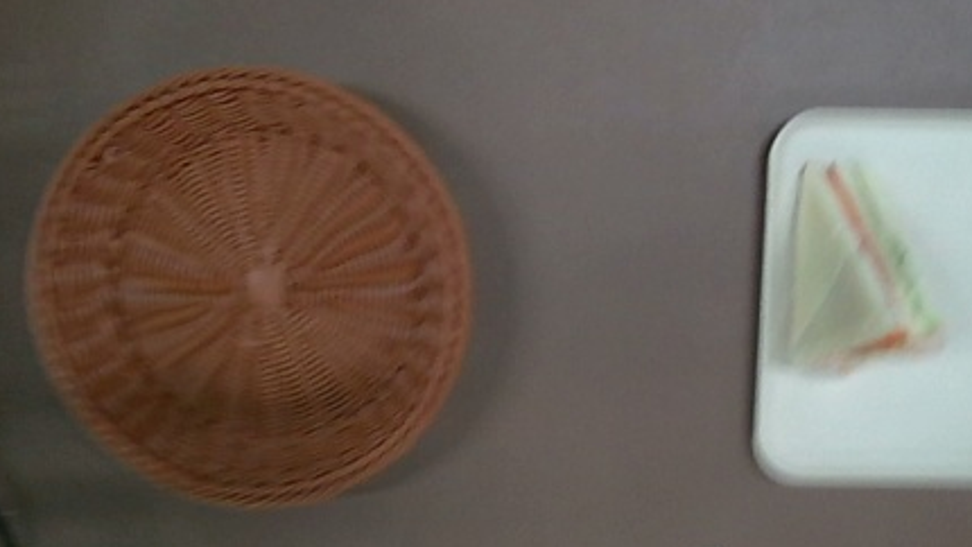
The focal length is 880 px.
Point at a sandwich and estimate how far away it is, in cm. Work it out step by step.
Position in the image: (853, 267)
Opposite edges: (863, 172), (863, 360)
Size in the image = 360 - 172 = 188 px
Physical size ≈ 13.5 cm
Depth = focal length · physical size / size in the image = 880 · 13.5 / 188 = 63.2 cm
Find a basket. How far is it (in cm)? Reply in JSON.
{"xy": [252, 285], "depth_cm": 61.7}
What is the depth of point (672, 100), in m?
0.612
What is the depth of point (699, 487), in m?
0.649
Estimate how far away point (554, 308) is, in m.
0.631
